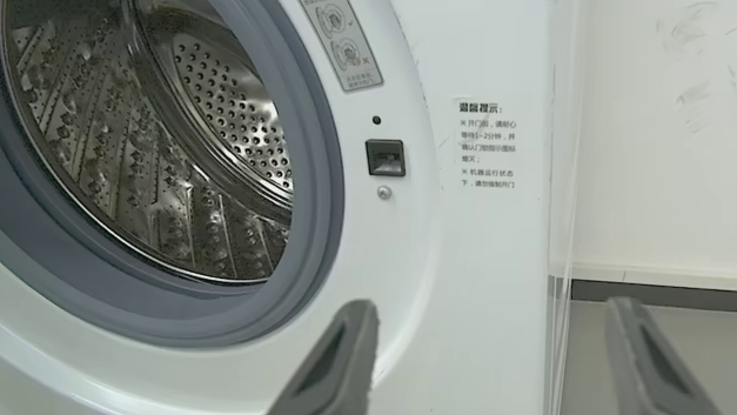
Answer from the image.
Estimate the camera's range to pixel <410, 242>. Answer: 37.1 cm
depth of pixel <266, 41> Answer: 35.1 cm
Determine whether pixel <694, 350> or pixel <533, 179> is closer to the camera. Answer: Pixel <533, 179>
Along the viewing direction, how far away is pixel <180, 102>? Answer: 90.6 cm
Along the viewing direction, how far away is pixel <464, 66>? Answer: 29.5 cm
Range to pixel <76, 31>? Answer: 76.2 cm
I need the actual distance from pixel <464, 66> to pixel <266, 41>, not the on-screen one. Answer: 11.9 cm
